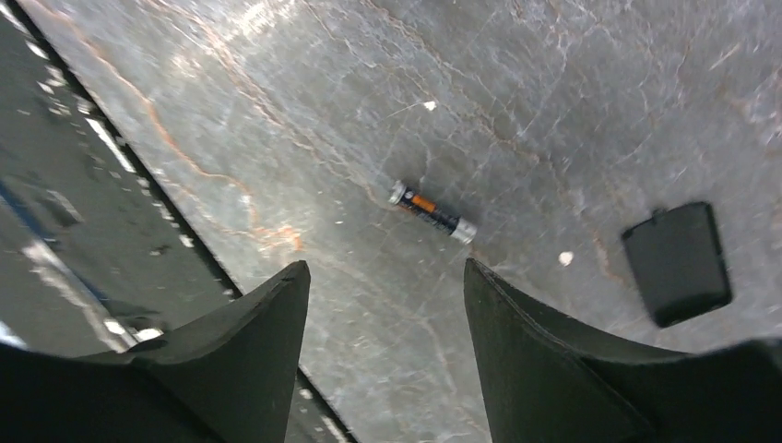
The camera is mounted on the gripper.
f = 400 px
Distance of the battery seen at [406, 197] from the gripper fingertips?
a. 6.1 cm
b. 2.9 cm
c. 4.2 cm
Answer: c. 4.2 cm
